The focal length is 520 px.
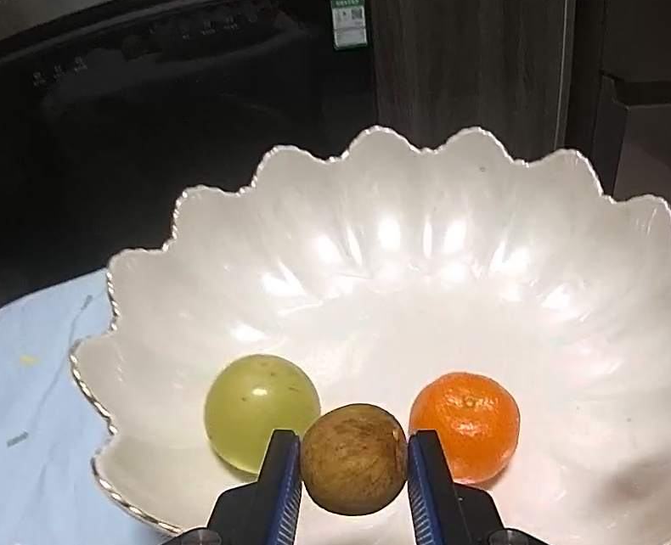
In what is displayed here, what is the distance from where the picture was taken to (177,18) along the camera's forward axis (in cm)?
54.6

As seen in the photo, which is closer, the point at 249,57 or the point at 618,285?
the point at 618,285

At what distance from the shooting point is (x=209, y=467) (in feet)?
0.649

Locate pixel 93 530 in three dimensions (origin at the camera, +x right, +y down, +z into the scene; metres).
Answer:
(-0.110, 0.114, 0.195)

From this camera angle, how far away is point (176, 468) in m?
0.184

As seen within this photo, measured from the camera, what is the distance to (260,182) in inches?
11.92

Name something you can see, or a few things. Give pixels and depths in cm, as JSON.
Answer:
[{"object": "small orange", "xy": [464, 426], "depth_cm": 18.0}, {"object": "green grape", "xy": [260, 409], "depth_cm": 18.8}, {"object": "dark oven", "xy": [156, 93], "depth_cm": 59.3}, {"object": "round brown fruit", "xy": [353, 469], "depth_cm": 10.3}, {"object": "white scalloped bowl", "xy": [572, 280], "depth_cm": 26.6}]

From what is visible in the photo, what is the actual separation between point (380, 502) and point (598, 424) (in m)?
0.148

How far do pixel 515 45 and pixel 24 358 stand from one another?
726mm

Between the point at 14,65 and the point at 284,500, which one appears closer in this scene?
the point at 284,500

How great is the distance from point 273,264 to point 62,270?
1.725 feet

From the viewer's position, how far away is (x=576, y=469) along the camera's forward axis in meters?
0.189

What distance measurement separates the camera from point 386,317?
0.283 metres

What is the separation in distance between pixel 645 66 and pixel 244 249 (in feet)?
2.294

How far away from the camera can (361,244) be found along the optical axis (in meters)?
0.315

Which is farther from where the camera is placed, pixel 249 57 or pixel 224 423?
pixel 249 57

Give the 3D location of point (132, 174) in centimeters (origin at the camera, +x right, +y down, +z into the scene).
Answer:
(-26.6, -13.2, 64.2)

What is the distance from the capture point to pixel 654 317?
0.713 feet
